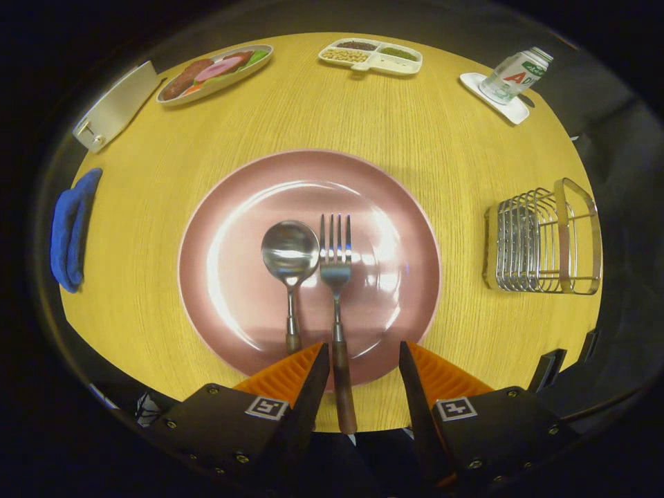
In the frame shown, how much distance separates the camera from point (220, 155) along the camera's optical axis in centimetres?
19.4

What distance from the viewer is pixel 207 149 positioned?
194 millimetres

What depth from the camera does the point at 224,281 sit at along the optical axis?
0.584ft

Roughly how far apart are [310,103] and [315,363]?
28.5 centimetres

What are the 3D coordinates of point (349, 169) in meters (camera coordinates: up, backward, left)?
(0.074, -0.171, -0.012)

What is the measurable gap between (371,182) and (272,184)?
8.4cm

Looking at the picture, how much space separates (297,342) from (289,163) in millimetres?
166

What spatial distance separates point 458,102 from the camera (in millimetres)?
221

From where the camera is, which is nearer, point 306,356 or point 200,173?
point 306,356

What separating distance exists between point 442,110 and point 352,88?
0.126 metres

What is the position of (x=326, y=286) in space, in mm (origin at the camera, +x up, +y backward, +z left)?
(-35, -183, 5)

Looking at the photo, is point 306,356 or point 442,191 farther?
point 442,191

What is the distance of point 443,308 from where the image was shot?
0.645 ft

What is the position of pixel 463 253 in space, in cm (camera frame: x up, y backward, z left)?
(-0.5, -20.2, -13.5)

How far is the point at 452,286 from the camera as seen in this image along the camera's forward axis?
199 millimetres

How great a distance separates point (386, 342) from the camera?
17.3 cm

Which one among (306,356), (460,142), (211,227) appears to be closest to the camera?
(306,356)

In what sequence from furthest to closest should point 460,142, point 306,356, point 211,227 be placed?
1. point 460,142
2. point 211,227
3. point 306,356

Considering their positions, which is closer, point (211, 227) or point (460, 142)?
point (211, 227)

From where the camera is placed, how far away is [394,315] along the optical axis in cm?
17.8

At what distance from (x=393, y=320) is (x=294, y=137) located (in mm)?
224

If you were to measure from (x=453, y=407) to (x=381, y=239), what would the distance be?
15.3 centimetres

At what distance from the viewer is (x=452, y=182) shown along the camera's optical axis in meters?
0.208
